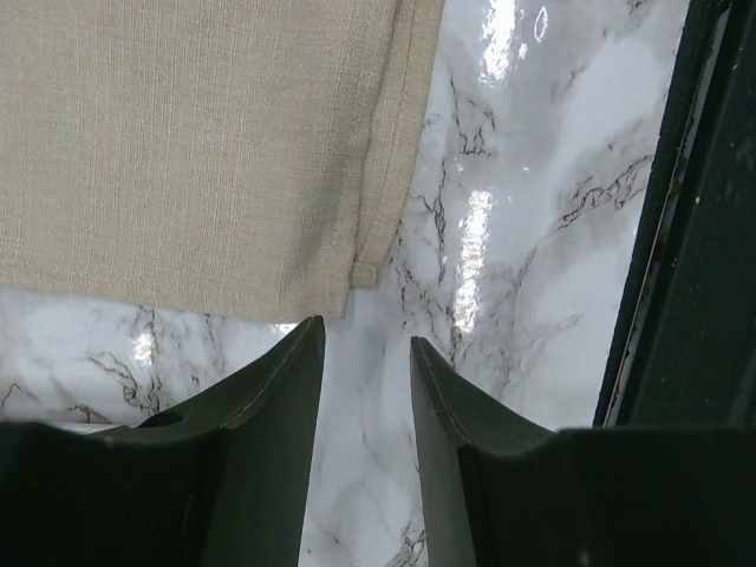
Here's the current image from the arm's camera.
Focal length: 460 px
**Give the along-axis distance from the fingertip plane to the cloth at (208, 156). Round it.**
The cloth at (208, 156): 6 cm.

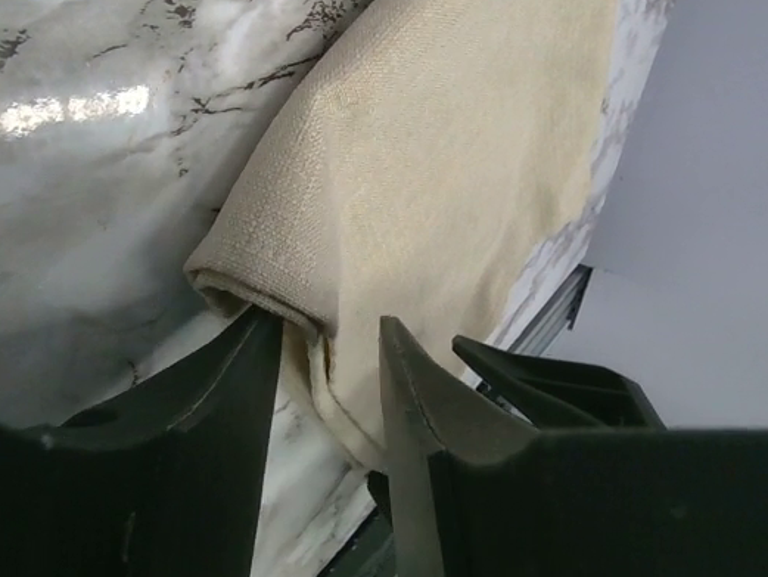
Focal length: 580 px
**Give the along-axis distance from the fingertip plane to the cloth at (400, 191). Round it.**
The cloth at (400, 191): 7 cm.

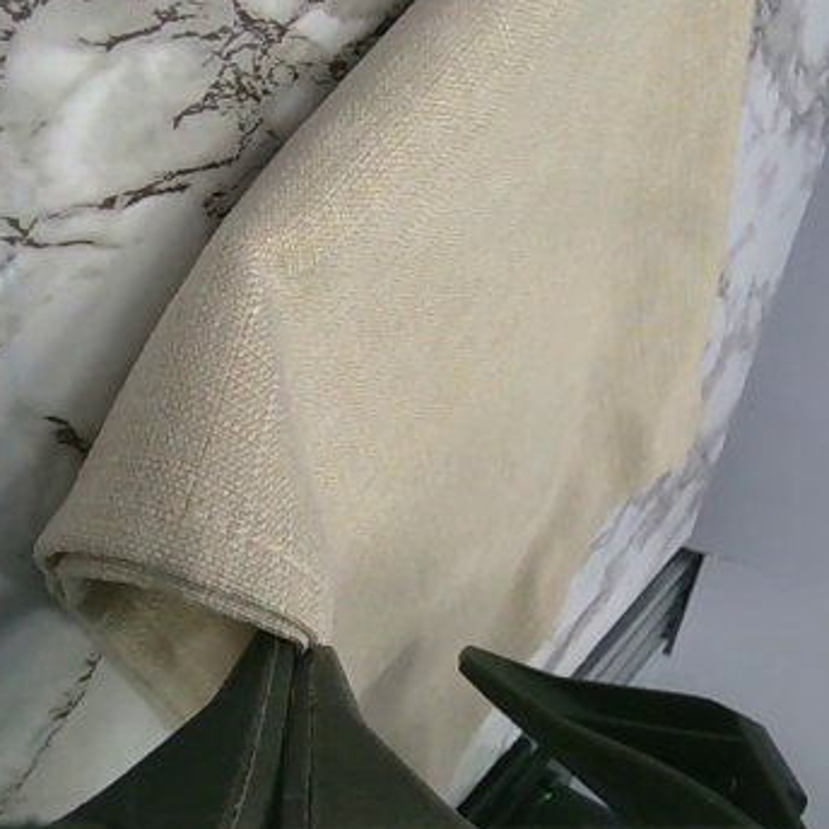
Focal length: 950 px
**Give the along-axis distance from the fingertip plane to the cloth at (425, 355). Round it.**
The cloth at (425, 355): 8 cm.

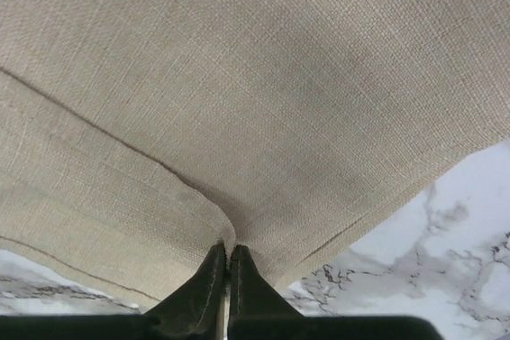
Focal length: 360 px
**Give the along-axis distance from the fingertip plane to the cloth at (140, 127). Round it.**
The cloth at (140, 127): 2 cm.

